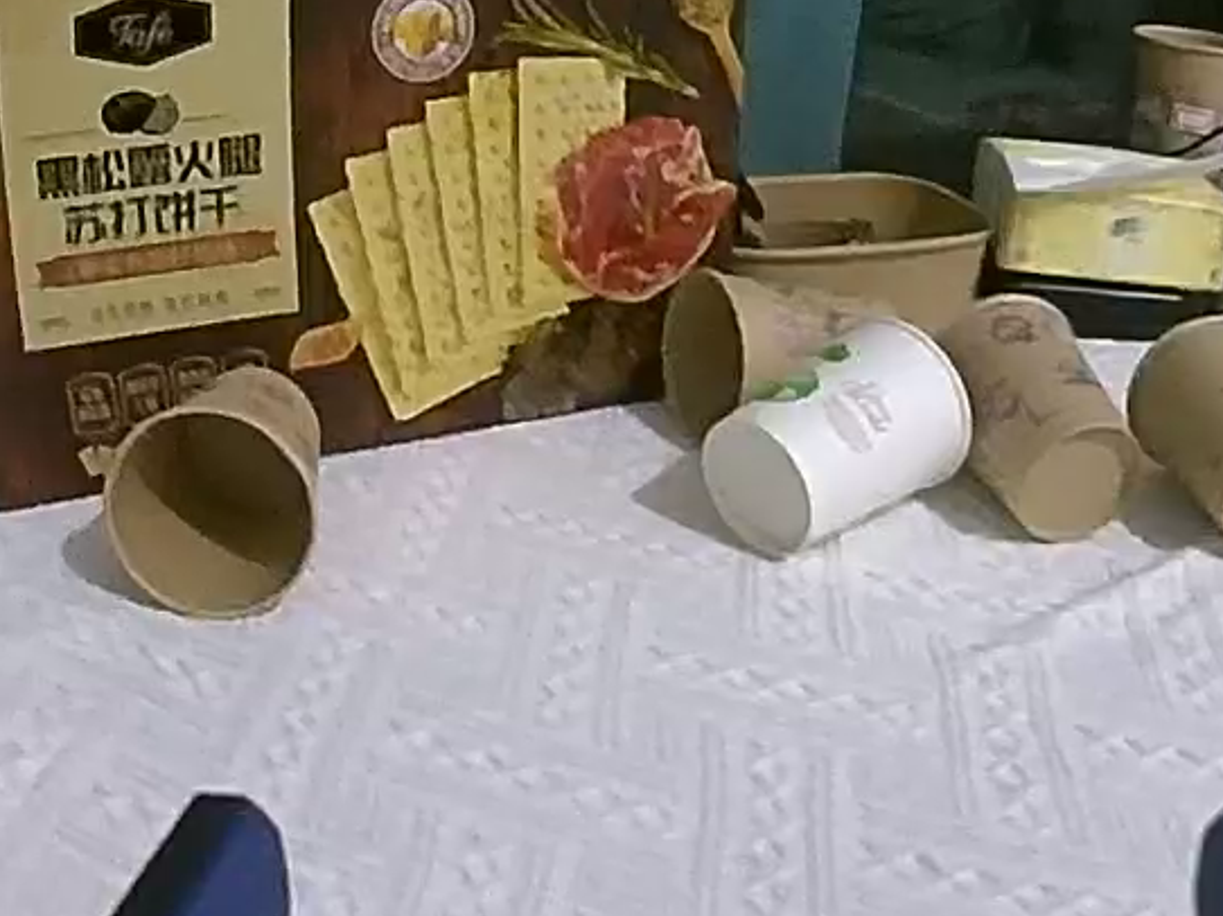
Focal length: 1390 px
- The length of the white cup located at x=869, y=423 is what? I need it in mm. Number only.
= 103
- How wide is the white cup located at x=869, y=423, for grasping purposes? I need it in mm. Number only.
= 60
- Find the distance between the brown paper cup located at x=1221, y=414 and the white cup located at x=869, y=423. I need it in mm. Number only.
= 142
